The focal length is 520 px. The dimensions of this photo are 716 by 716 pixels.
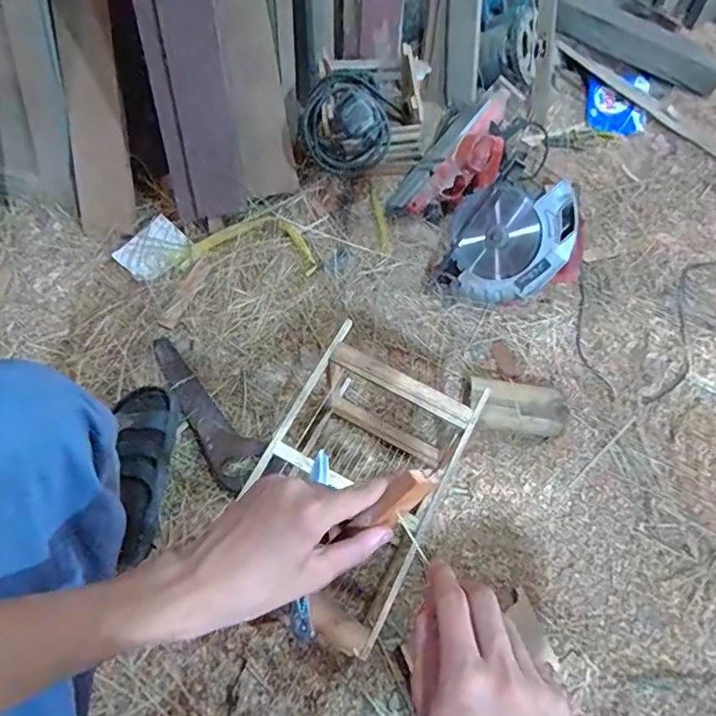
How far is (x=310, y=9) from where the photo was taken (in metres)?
1.051

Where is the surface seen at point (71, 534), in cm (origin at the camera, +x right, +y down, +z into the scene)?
(-20.6, 12.7, 37.7)

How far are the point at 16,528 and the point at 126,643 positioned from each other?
0.366ft

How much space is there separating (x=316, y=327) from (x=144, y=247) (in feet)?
1.311

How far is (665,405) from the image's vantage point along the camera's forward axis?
94.9 cm

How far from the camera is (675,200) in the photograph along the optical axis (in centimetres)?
115.6

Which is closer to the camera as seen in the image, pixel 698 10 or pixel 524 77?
pixel 524 77

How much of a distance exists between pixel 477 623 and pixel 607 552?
0.643 m

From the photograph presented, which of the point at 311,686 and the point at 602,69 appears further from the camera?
the point at 602,69

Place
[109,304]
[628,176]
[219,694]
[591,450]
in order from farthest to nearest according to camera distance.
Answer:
1. [628,176]
2. [109,304]
3. [591,450]
4. [219,694]

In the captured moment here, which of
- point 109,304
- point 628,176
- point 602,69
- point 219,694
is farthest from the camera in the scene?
point 602,69

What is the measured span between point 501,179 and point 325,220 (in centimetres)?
37.0

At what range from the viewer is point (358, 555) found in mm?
350

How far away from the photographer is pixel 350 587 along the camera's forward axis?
0.786m

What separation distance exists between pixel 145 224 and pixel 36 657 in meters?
0.946

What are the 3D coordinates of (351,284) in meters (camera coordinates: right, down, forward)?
(-0.012, -0.144, 1.026)

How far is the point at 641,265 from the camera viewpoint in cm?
107.8

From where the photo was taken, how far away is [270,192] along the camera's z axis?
3.587 feet

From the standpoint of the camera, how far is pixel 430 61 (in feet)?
4.028

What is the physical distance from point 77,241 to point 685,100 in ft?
4.717

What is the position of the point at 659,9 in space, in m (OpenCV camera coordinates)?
(0.828, -0.957, 1.441)

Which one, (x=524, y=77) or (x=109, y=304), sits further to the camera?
(x=524, y=77)

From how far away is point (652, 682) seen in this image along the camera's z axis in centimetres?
74.6
